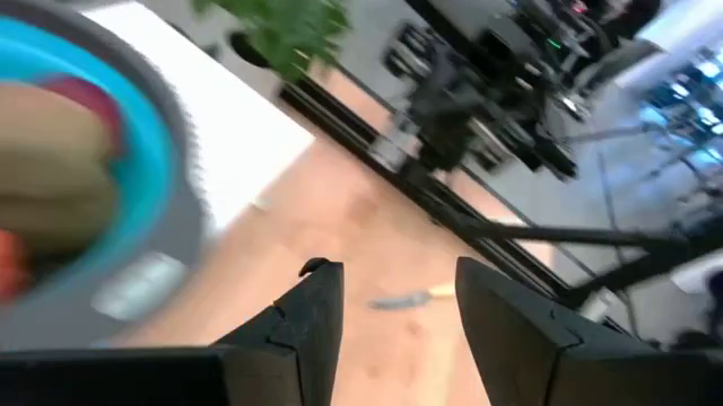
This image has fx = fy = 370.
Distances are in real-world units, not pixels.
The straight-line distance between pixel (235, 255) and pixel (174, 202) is 10 in.
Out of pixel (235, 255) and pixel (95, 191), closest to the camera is pixel (95, 191).
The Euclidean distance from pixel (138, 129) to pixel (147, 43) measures 7 in.
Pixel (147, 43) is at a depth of 13 in.
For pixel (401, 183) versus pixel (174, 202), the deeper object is pixel (401, 183).
